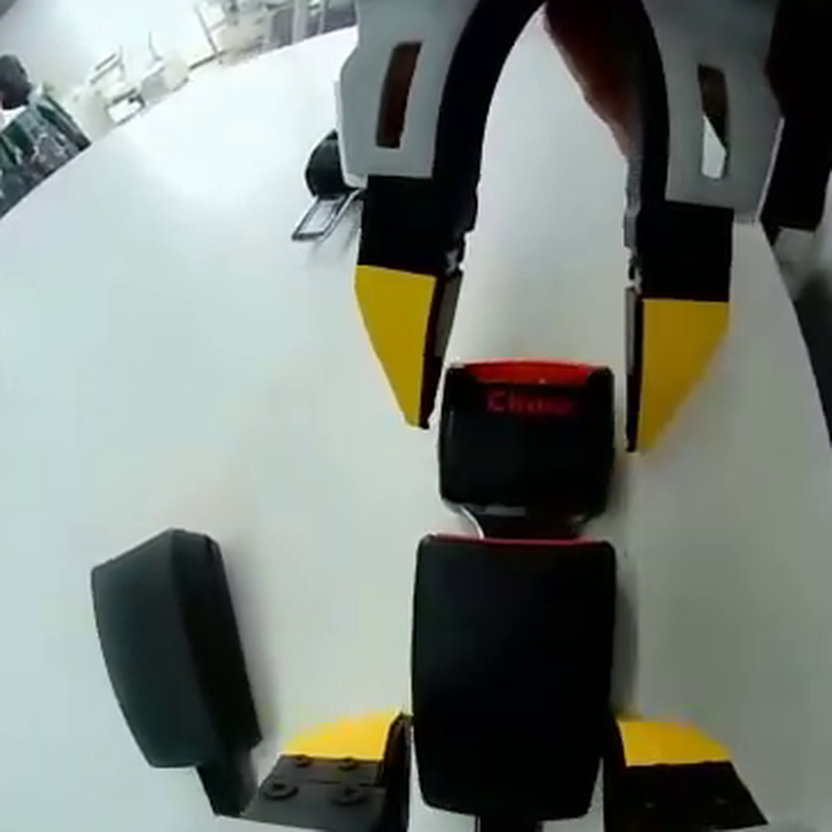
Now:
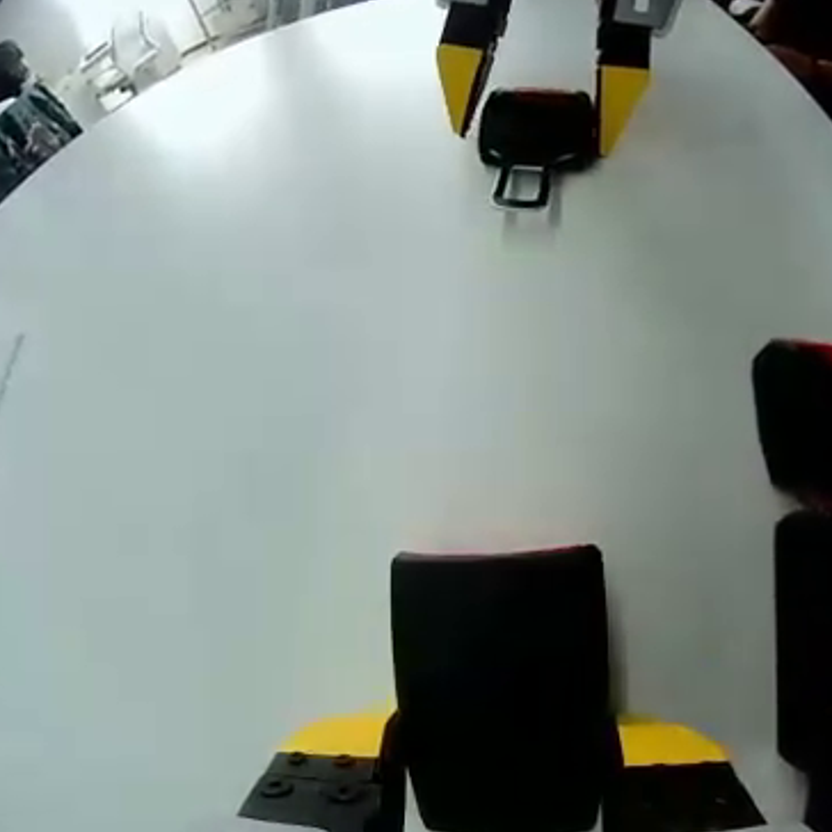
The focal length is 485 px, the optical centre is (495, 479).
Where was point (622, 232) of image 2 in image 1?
hidden
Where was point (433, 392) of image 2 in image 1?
[219, 406]
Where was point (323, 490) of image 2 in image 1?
[143, 482]
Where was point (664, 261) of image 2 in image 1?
hidden
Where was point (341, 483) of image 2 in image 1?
[153, 478]
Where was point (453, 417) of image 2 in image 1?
[227, 427]
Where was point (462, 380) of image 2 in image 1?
[239, 396]
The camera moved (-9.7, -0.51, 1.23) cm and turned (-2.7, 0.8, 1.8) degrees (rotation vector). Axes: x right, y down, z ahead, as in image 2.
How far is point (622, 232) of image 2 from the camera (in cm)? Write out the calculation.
Same point in image 1: hidden, so can't triangulate
Depth by eye ≈ 17.4 cm
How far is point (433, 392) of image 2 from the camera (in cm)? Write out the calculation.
Same point in image 1: (219, 406)
Lens distortion: too large to triangulate
Depth by eye ≈ 16.1 cm
